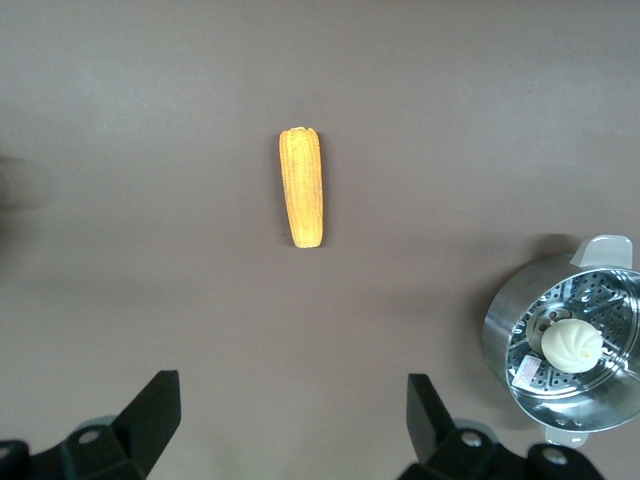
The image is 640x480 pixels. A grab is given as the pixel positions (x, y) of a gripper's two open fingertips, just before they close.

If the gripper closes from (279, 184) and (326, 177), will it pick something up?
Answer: Yes

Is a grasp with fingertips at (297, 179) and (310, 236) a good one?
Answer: No

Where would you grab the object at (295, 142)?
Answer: [[277, 190], [329, 186]]

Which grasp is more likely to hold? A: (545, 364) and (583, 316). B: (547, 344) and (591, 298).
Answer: A

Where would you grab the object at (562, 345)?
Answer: [[551, 367], [589, 319]]

